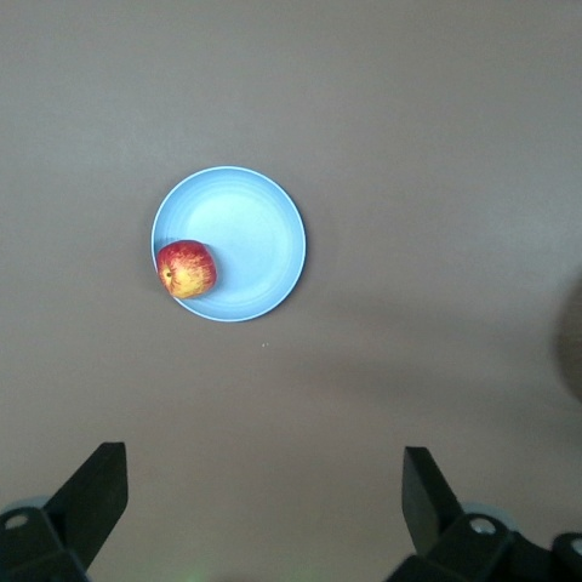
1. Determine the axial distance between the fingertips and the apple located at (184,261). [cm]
41.0 cm.
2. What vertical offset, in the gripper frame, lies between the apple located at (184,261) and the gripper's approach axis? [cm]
6.8 cm up.
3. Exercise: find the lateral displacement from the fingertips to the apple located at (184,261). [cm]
12.3 cm left.
